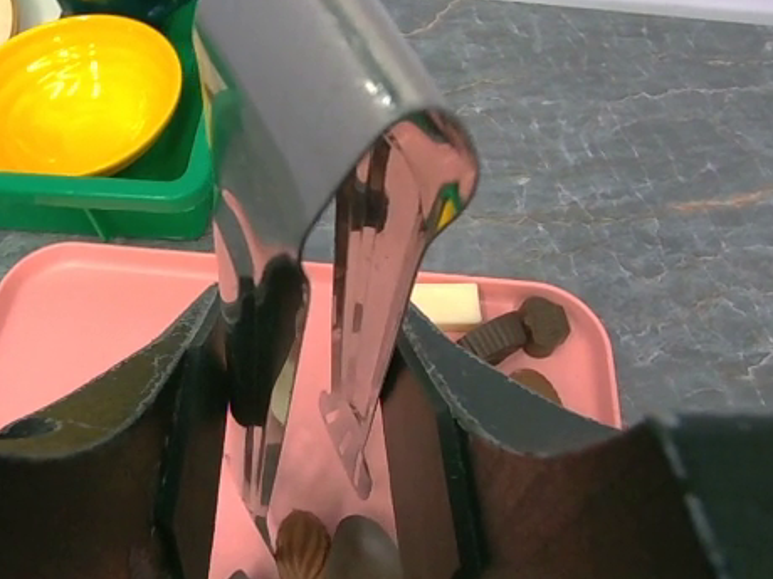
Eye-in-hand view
Input: Does moving the smooth pink tray at pixel (78, 306) to the image centre require increasing its x-coordinate?
Options: yes | no
Output: yes
Input: A vertical line starts at the photo's centre and slides sideways. To cross the green tray at pixel (160, 197) before reaching a side edge, which way should it slide, right or left?
Options: left | right
Output: left
